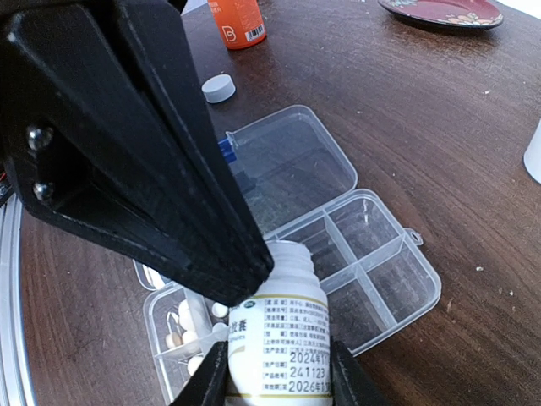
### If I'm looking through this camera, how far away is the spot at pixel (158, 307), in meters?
That's 0.142 m.

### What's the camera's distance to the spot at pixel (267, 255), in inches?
That's 2.8 in.

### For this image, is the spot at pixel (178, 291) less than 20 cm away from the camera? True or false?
True.

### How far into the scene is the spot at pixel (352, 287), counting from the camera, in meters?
It's roughly 0.125 m from the lens.

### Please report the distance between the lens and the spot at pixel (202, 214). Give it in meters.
Approximately 0.058 m.

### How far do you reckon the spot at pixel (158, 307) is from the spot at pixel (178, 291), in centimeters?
About 1.7 cm apart.

